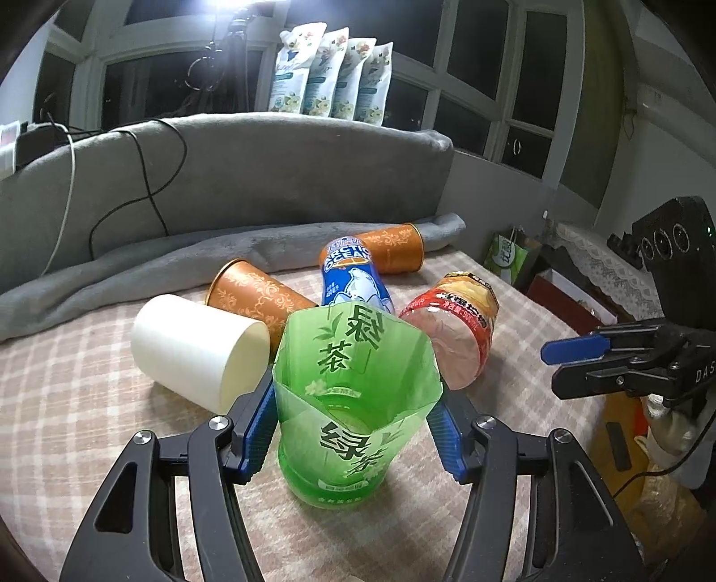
Query: How far away from the viewer does the green cut-bottle cup seen at (x=354, y=403) sit?
Result: roughly 5.1 in
Query: Estimate the camera's range to the grey blanket seen at (x=134, y=278).
Result: roughly 9.3 in
Query: In this picture, how far from the camera is the white cup seen at (x=197, y=354)?
Result: roughly 5.6 in
Query: From the camera, how far is the blue bottle cup seen at (x=354, y=278)?
Result: roughly 9.4 in
